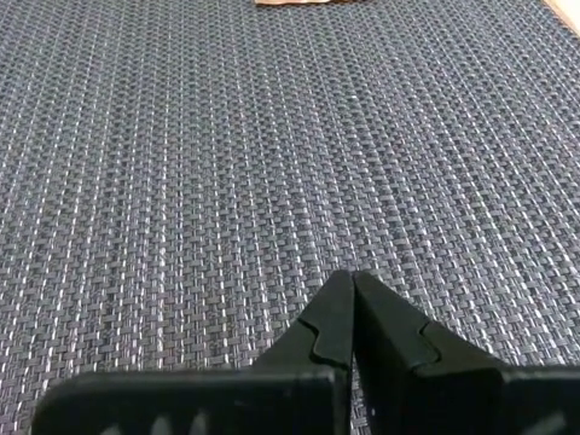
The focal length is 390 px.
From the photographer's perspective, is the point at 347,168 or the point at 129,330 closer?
the point at 129,330

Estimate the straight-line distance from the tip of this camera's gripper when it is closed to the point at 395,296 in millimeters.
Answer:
24

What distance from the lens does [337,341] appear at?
0.07 metres

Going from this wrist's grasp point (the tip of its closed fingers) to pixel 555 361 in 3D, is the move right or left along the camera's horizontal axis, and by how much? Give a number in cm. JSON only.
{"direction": "right", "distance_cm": 7.0}

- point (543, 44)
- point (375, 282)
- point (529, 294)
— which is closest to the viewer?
point (375, 282)

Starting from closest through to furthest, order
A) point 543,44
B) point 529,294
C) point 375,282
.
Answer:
1. point 375,282
2. point 529,294
3. point 543,44

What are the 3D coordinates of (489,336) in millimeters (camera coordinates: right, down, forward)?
(69, 41, 130)

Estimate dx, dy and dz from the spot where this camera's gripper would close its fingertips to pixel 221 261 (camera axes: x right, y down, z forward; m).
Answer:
(-0.045, -0.002, 0.046)

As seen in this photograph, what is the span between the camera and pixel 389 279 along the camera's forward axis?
145 mm

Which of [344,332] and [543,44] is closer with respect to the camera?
[344,332]

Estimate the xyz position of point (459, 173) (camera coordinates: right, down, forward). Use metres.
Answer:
(0.076, -0.020, 0.170)

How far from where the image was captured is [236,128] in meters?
0.19

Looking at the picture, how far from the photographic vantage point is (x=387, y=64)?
0.21m

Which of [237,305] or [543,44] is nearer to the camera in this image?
[237,305]

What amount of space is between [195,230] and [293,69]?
108mm

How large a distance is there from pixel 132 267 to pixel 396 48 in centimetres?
18.0

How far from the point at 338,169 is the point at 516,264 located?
8.2cm

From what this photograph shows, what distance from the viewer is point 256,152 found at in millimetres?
183

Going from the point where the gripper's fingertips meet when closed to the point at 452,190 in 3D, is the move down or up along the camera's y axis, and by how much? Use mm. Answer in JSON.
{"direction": "up", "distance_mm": 30}

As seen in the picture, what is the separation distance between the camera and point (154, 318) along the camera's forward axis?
5.64 inches

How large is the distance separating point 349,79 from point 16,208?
0.17m

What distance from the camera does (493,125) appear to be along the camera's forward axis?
0.18 m

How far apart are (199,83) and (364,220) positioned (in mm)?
119

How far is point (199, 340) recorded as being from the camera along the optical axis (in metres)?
0.14

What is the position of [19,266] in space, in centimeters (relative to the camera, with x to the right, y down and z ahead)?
(-10.5, 1.9, 15.9)

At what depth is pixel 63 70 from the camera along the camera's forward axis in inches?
8.90

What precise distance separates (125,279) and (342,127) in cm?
11.6
